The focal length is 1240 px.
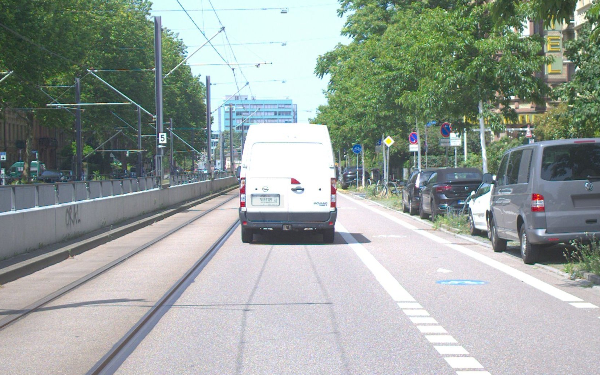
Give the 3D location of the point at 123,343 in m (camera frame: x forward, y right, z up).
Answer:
(11.28, -1.60, -1.41)

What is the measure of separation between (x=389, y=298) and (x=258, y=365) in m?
5.48

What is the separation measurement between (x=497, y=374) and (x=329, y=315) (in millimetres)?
3928

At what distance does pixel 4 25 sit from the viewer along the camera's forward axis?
65.7 meters

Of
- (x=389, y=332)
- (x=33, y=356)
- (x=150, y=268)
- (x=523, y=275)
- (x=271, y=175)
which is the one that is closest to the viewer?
(x=33, y=356)

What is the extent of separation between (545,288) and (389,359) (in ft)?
21.9

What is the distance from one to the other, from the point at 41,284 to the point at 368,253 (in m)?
7.83

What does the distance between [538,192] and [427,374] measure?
10598mm

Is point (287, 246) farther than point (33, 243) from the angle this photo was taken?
Yes

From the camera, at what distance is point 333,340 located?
38.3 feet

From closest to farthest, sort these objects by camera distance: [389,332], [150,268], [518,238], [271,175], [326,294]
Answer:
[389,332]
[326,294]
[150,268]
[518,238]
[271,175]

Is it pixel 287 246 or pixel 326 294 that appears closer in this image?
pixel 326 294

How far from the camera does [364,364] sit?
33.4ft

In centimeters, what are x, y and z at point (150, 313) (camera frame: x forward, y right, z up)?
(1367, -164, -138)

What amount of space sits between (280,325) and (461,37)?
20.3m

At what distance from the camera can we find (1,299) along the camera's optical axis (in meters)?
15.4

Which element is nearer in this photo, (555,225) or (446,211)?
(555,225)

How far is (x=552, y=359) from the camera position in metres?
10.4

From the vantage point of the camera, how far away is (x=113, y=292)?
16.2 m

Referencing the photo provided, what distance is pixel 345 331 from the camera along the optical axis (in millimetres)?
12238

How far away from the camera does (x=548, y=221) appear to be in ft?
63.7

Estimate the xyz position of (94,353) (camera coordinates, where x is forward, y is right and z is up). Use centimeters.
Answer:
(1071, -177, -142)

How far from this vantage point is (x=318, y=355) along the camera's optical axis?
10627mm
